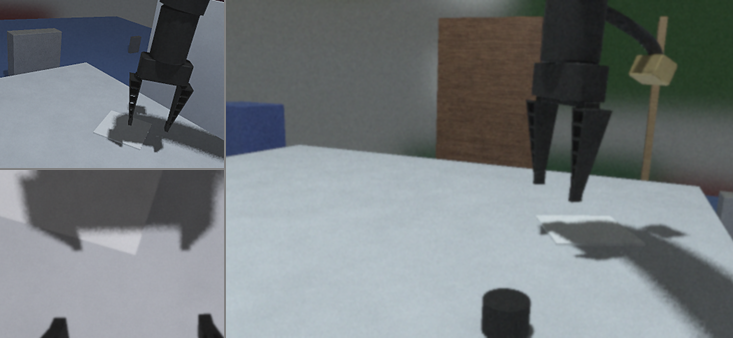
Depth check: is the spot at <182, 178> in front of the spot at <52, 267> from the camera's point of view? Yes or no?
yes

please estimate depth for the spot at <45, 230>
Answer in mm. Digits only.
200

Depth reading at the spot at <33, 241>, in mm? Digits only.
205

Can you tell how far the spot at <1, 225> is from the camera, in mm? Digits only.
203

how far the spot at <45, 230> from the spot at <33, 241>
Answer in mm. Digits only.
12

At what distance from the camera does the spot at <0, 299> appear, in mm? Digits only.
229

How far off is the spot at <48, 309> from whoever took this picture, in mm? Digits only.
227

